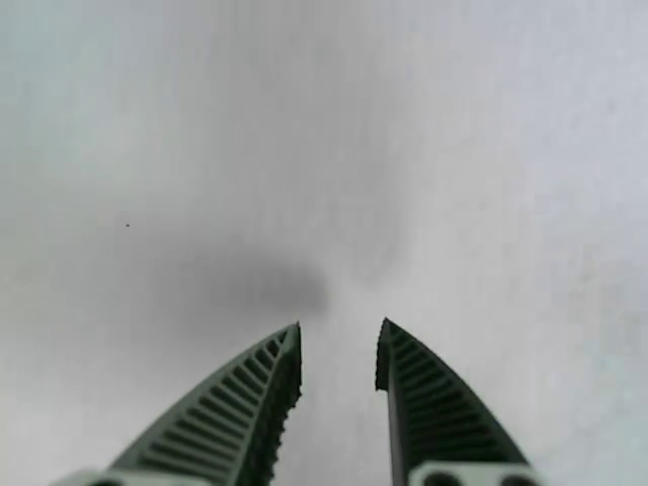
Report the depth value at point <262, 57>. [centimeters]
14.1 centimeters
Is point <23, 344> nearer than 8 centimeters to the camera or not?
No
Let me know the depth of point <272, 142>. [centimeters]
14.2 centimeters
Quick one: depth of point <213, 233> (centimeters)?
14.4 centimeters
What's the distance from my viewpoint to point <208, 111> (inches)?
5.6 inches
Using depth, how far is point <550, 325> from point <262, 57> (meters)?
0.122 meters
